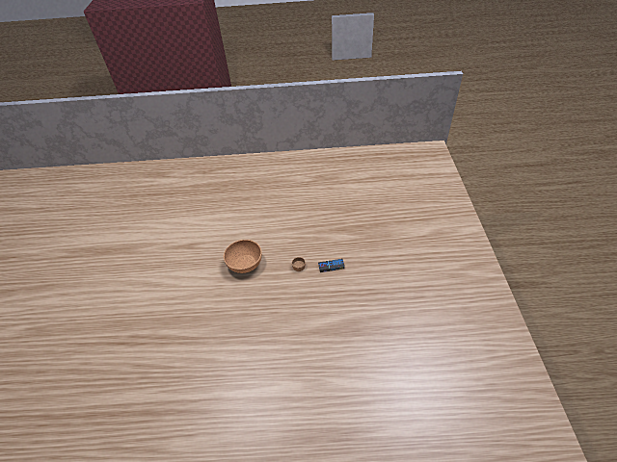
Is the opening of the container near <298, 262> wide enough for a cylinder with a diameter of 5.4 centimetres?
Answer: Nope.
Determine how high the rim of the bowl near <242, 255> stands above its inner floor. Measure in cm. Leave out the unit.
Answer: 4.1
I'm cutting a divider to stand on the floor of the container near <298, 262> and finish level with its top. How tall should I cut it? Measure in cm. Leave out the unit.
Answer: 1.4
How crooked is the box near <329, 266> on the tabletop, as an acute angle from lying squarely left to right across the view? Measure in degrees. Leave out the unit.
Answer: 9
